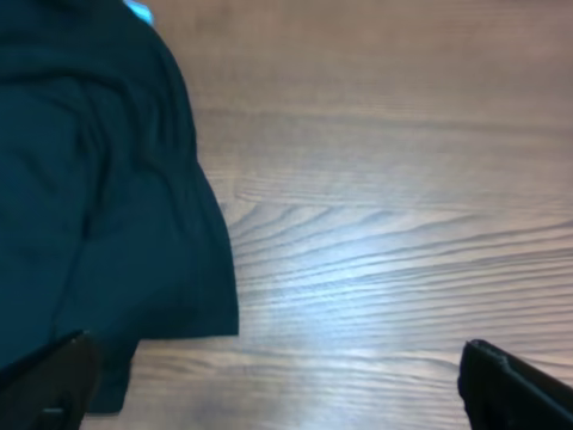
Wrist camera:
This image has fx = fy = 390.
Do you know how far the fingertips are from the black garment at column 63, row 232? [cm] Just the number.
26.1
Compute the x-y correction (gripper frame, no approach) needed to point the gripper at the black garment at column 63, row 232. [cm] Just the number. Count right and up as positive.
-16.6, -6.9
